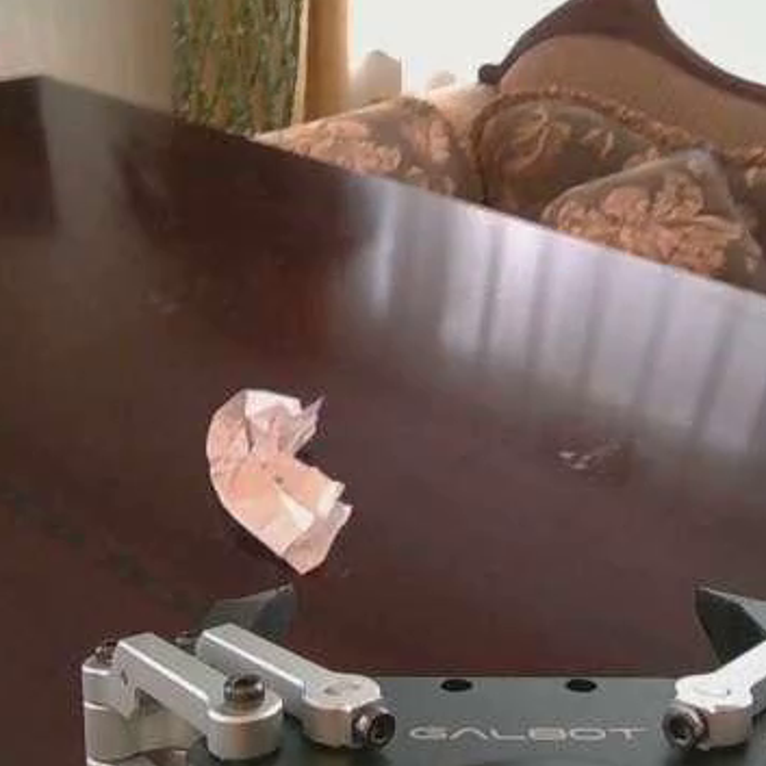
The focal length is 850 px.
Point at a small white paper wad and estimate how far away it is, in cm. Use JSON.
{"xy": [276, 495], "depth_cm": 28.8}
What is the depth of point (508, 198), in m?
1.572
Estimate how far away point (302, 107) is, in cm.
264.8
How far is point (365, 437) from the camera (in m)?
0.337
